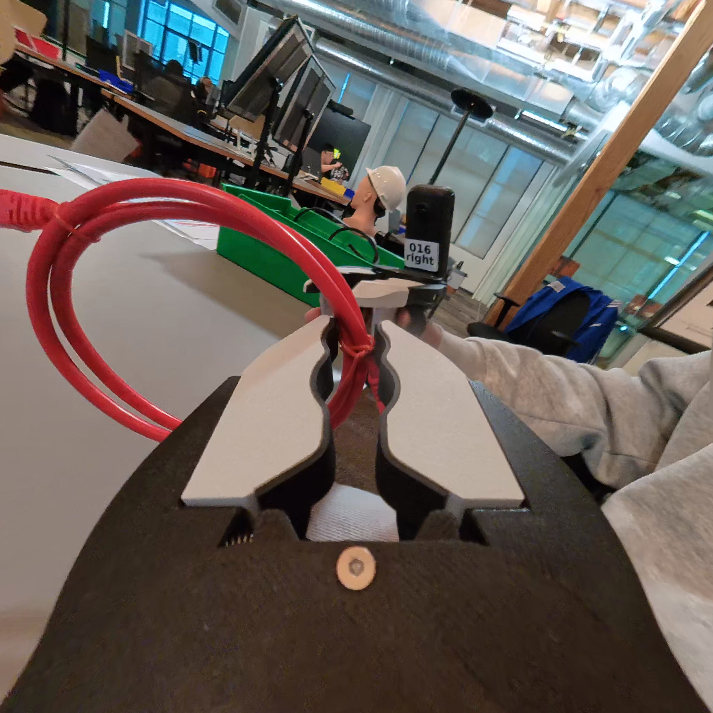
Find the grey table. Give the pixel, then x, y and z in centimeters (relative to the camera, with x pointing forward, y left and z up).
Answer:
[61,459], at (17.3, 15.1, -5.3)

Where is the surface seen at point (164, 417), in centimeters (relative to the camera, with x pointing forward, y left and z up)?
(16.0, 9.2, -2.9)

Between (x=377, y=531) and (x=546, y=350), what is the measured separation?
2.278 m

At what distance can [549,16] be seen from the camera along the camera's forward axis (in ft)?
10.514

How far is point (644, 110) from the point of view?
2.026 meters

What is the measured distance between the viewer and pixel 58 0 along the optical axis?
12.886 ft

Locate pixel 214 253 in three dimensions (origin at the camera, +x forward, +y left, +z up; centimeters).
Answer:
(50.8, 22.0, 16.1)

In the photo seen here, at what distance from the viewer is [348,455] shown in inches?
10.69

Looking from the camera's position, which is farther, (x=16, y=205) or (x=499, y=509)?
(x=16, y=205)

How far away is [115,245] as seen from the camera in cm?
39.3

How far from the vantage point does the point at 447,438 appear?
0.248 ft

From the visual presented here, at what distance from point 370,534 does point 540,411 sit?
0.261 m

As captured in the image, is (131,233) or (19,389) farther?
(131,233)

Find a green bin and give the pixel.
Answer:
[267, 250]

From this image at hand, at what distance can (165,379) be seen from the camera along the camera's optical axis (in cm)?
25.0

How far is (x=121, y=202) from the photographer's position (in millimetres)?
110

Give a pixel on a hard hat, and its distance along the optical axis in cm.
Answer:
[383,195], 166.8 cm

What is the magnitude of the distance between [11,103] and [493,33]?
541.2cm

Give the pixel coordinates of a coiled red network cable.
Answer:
(62, 218)

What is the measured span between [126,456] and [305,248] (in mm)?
165

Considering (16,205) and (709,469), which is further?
(709,469)
